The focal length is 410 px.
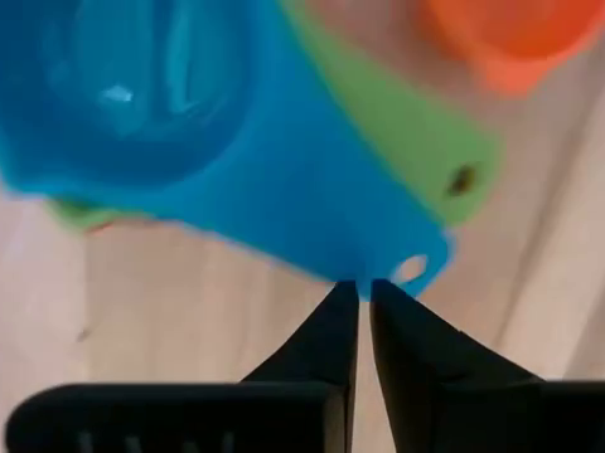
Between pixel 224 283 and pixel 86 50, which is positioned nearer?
pixel 86 50

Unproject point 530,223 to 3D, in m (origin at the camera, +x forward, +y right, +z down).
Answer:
(0.172, 0.100, -0.001)

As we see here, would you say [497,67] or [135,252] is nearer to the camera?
[497,67]

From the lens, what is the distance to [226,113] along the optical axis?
0.317 feet

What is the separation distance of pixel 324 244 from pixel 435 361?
0.049m

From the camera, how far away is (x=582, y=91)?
15.4cm

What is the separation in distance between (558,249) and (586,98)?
0.066m

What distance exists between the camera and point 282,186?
98mm

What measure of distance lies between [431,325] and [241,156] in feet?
0.179

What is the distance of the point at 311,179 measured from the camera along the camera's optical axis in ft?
0.325

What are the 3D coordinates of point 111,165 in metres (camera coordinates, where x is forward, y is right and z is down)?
(0.095, -0.043, -0.014)

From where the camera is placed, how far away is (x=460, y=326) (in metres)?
0.189

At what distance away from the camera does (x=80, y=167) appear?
9.2 centimetres

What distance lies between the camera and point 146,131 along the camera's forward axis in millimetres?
102

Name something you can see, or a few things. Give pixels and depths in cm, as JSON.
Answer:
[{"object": "light blue handle", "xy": [357, 246], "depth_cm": 10.7}]

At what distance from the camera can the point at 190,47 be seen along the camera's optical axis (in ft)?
0.331

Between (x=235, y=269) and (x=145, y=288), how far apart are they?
0.038 m
